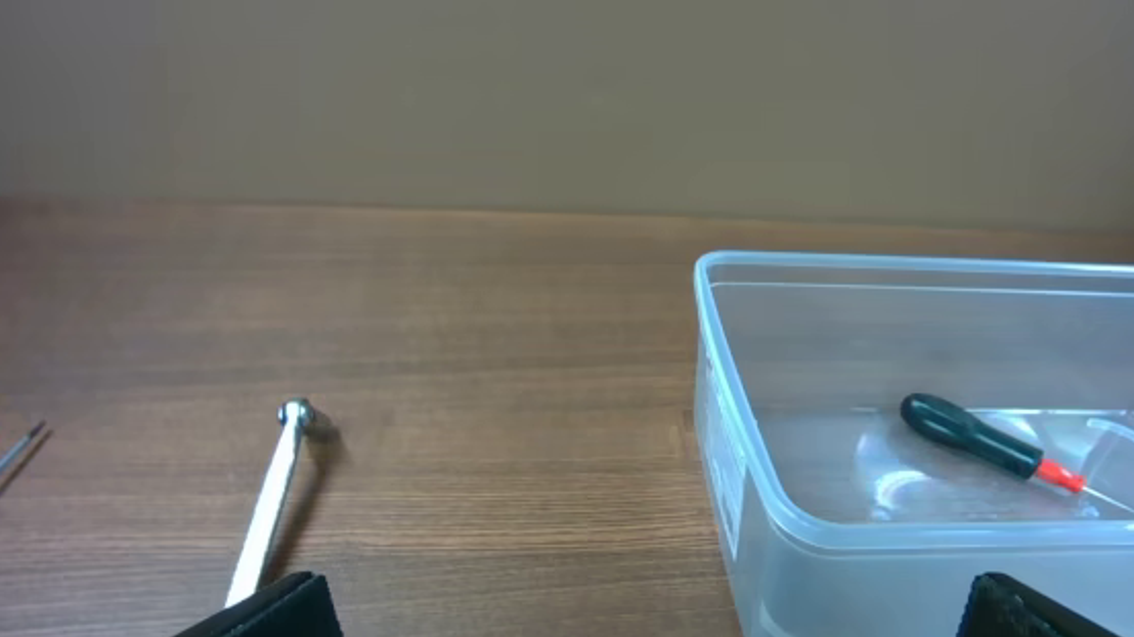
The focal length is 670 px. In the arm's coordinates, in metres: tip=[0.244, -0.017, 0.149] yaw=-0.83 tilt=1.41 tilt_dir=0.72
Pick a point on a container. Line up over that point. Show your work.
Container: pixel (1132, 365)
Spot straight below the gripper: below the picture
Error right in the picture: about 0.298 m
Error up in the picture: about 0.263 m
Picture right, in the arm's axes = (cos(yaw), sin(yaw)) = (cos(-0.83), sin(-0.83)) = (0.675, -0.738)
Picture up, in the arm's axes = (-sin(yaw), cos(yaw)) = (0.738, 0.675)
Move = error right * picture right + error up * picture up = 0.298 * (0.675, -0.738) + 0.263 * (0.738, 0.675) = (0.395, -0.042) m
New position = tip + move = (0.244, -0.017) + (0.395, -0.042) = (0.639, -0.059) m
Distance to move = sqrt(0.395^2 + (-0.042)^2) = 0.397 m
Lined up to begin with (within 0.02 m)? 0.397 >= 0.02, so no
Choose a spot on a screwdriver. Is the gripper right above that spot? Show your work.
Screwdriver: pixel (936, 418)
Spot straight below the gripper: below the picture
Error right in the picture: about 0.172 m
Error up in the picture: about 0.228 m
Picture right, in the arm's axes = (cos(yaw), sin(yaw)) = (cos(-0.83), sin(-0.83)) = (0.675, -0.738)
Picture up, in the arm's axes = (-sin(yaw), cos(yaw)) = (0.738, 0.675)
Move = error right * picture right + error up * picture up = 0.172 * (0.675, -0.738) + 0.228 * (0.738, 0.675) = (0.284, 0.027) m
New position = tip + move = (0.244, -0.017) + (0.284, 0.027) = (0.528, 0.010) m
Distance to move = sqrt(0.284^2 + 0.027^2) = 0.285 m
Lined up (within 0.02 m)? 0.285 >= 0.02, so no
